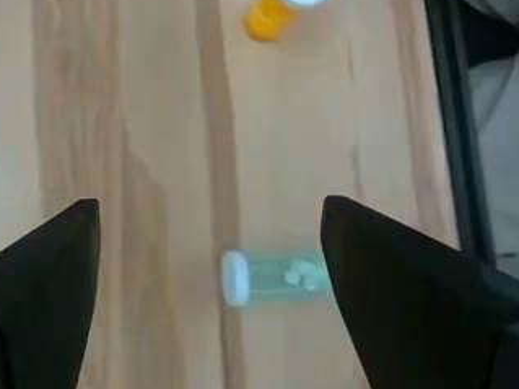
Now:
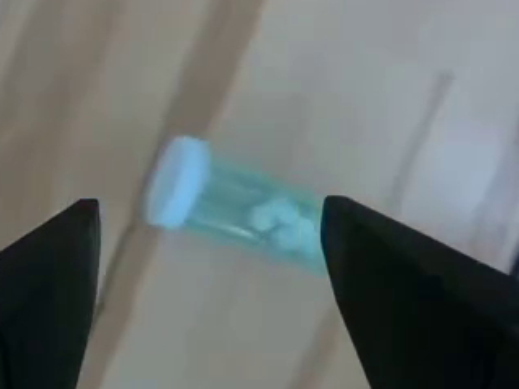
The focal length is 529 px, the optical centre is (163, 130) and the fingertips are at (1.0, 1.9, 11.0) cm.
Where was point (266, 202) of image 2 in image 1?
[290, 268]
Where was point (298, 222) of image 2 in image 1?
[313, 269]
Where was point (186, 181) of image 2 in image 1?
[240, 274]
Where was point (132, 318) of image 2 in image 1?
[247, 370]
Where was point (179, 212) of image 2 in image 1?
[243, 293]
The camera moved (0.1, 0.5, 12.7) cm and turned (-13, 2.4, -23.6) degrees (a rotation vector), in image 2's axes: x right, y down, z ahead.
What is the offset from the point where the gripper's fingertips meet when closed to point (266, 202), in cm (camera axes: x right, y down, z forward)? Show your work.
Same point in image 1: (290, 268)
Lens distortion: small
Corrected for the turn = (290, 268) rotated by (13, -2.4, 23.6) degrees = (224, 180)
Parallax in x = 224 - 266 = -42 px
Pixels from centre = 224 - 163 = 61 px
Depth = (focal length · move right - pixels from centre · move ahead) / parallax = (529 · 0.1 - 61 · 12.7) / (-42) = (52.9 - 774.7) / (-42) = -721.8 / (-42) = 17.2 cm
Right of the camera = (x - centre x) · depth / focal length = (266 - 163) · 17.2 / 529 = 3.3 cm
Down from the camera = (y - centre y) · depth / focal length = (202 - 130) · 17.2 / 529 = 2.3 cm
From the fingertips = (right, down, depth) - fingertips = (3.3, 2.3, 17.2) - (1.0, 1.9, 11.0) = (2.3, 0.4, 6.2) cm
Between the fingers? no
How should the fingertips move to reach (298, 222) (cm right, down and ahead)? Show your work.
Same point in image 1: (313, 269)
Lens distortion: small
Corrected for the turn = (313, 269) rotated by (13, -2.4, 23.6) degrees = (243, 189)
Parallax in x = 243 - 298 = -55 px
Pixels from centre = 243 - 163 = 80 px
Depth = (focal length · move right - pixels from centre · move ahead) / parallax = (529 · 0.1 - 80 · 12.7) / (-55) = (52.9 - 1016) / (-55) = -963.1 / (-55) = 17.5 cm
Right of the camera = (x - centre x) · depth / focal length = (298 - 163) · 17.5 / 529 = 4.5 cm
Down from the camera = (y - centre y) · depth / focal length = (222 - 130) · 17.5 / 529 = 3.0 cm
From the fingertips = (right, down, depth) - fingertips = (4.5, 3.0, 17.5) - (1.0, 1.9, 11.0) = (3.5, 1.1, 6.5) cm
Between the fingers? no
